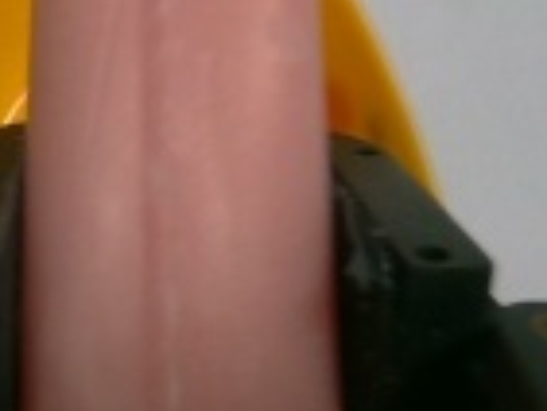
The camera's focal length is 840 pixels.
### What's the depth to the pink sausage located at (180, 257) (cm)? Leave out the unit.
6.8

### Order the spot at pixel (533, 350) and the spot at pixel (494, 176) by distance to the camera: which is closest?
spot at pixel (533, 350)

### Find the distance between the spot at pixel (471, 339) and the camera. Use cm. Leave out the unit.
7.7

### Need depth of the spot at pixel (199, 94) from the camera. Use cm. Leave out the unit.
7.2

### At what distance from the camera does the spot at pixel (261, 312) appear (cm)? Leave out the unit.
7.0

